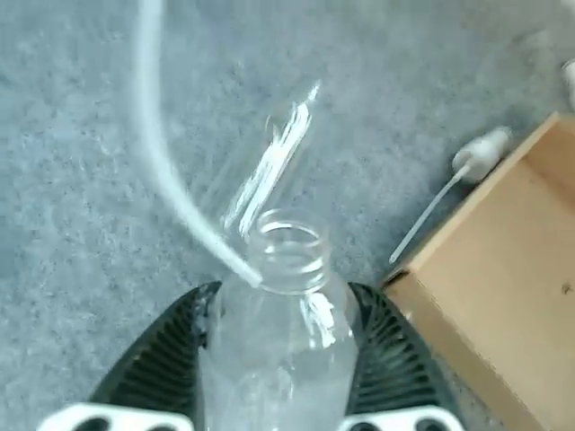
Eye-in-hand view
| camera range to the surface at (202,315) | 0.106 meters |
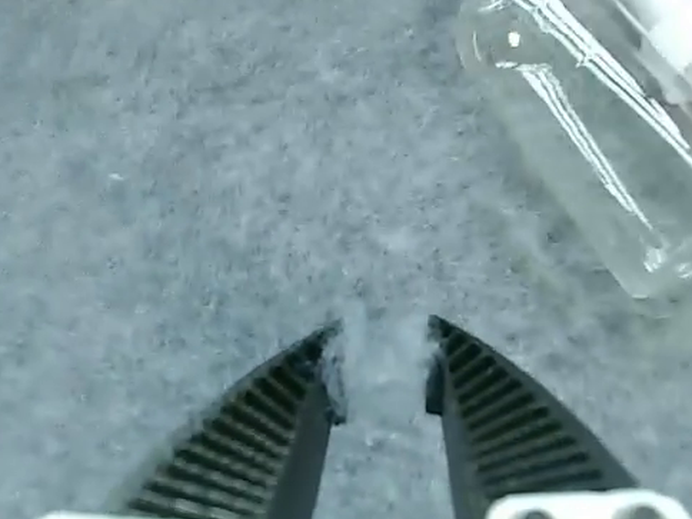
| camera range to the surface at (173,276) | 0.235 meters |
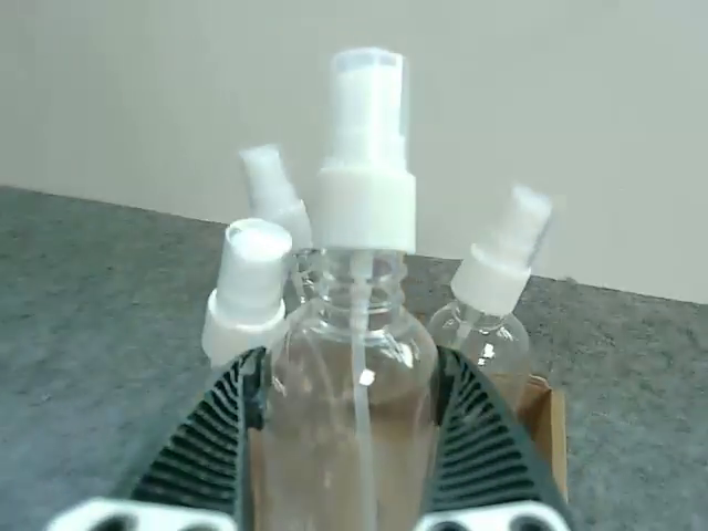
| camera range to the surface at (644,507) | 0.225 meters |
